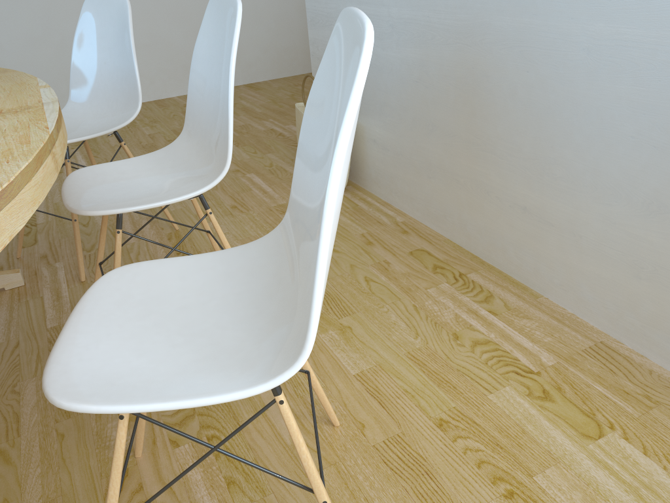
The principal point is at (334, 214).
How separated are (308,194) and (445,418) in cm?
66

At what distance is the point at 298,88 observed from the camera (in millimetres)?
4620

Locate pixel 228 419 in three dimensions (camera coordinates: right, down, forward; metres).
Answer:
(-0.25, 0.48, 1.35)

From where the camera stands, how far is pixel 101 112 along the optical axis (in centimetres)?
222

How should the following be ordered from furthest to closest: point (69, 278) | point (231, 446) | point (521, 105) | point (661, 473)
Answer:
point (69, 278) > point (521, 105) > point (231, 446) > point (661, 473)

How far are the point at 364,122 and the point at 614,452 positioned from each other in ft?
5.19

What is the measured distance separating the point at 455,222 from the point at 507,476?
1001 millimetres

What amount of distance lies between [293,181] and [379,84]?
129 cm

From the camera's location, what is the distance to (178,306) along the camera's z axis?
97 centimetres

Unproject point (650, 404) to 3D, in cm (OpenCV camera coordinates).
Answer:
(70, 42, 129)

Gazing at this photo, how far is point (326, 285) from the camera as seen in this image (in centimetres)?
185

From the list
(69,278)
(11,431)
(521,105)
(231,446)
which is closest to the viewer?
(231,446)

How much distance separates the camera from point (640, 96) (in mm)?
1263

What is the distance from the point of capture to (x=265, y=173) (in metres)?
2.86

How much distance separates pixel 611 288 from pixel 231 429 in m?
1.00

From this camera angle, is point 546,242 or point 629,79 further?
point 546,242

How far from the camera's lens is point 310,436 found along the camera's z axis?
1.28 metres

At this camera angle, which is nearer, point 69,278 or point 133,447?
point 133,447

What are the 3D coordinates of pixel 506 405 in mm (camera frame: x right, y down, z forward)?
(390, 434, 1320)

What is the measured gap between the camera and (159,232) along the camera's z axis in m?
2.33

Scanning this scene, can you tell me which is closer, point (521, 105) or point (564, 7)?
point (564, 7)

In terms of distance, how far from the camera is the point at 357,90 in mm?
655

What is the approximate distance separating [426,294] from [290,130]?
6.53ft
